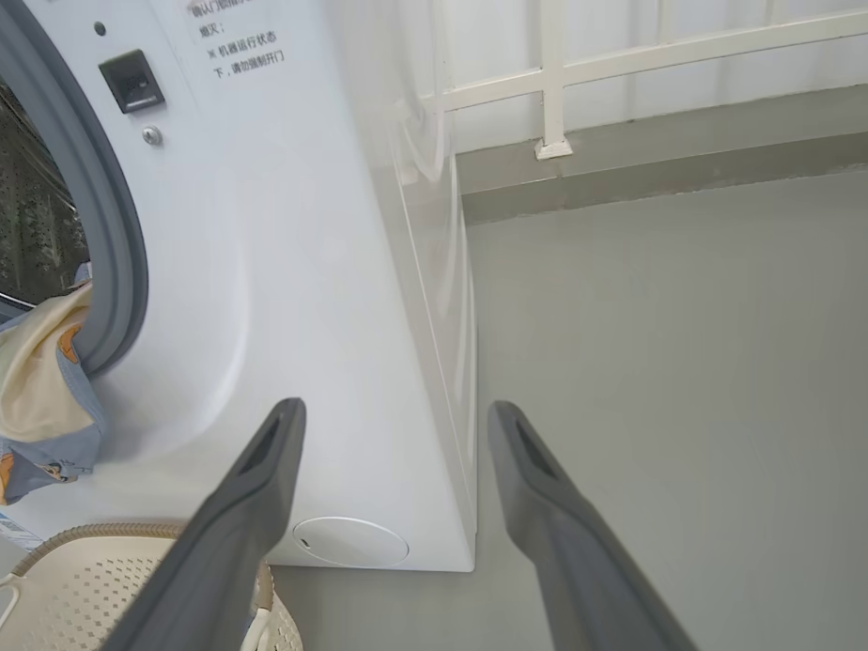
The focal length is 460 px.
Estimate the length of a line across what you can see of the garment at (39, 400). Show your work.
True span ≈ 13.3 cm
Edge pixels: (5, 323), (75, 479)
Span in the image = √((75 − 5)² + (479 − 323)²) = 171 px
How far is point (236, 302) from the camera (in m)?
0.26
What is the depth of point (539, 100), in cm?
92.9
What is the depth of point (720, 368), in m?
0.55
